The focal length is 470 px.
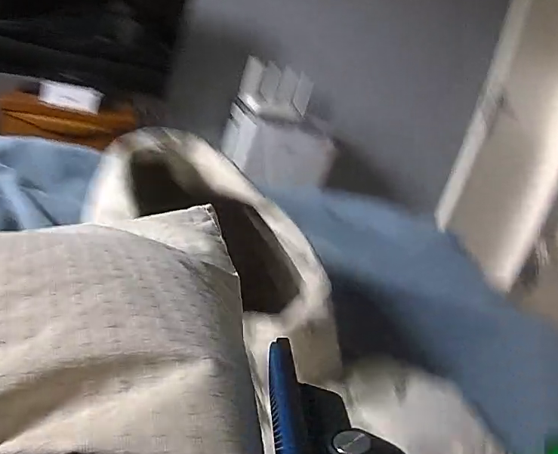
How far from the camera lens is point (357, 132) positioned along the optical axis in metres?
2.00

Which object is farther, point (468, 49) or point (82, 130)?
point (468, 49)

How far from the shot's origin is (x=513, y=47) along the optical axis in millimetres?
1819

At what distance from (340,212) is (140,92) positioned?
38.39 inches

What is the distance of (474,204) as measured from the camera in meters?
2.16

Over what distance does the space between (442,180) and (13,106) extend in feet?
6.25

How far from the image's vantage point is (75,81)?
1.43 m

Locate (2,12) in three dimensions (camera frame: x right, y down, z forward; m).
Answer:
(-0.912, -0.734, 1.240)

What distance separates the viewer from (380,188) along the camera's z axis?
7.048 ft

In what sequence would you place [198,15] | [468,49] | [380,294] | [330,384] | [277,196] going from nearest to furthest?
1. [330,384]
2. [380,294]
3. [277,196]
4. [198,15]
5. [468,49]

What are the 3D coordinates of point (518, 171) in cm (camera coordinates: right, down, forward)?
(126.7, -29.5, 221.6)

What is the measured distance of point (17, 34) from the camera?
4.237 feet

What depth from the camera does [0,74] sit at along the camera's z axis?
1.40 meters

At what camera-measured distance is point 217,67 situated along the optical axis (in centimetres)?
171.0

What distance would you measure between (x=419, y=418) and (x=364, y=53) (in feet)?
5.67

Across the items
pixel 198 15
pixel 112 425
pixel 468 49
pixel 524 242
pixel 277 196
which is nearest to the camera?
pixel 112 425

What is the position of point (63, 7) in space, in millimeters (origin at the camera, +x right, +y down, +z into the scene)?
(-702, -739, 1306)

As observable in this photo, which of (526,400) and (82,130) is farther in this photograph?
(82,130)

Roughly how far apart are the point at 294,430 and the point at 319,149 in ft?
5.64

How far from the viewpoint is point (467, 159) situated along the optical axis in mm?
2029

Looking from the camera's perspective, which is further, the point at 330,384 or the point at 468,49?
the point at 468,49

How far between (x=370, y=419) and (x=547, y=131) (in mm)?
2353

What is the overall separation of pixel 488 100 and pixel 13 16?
6.467ft
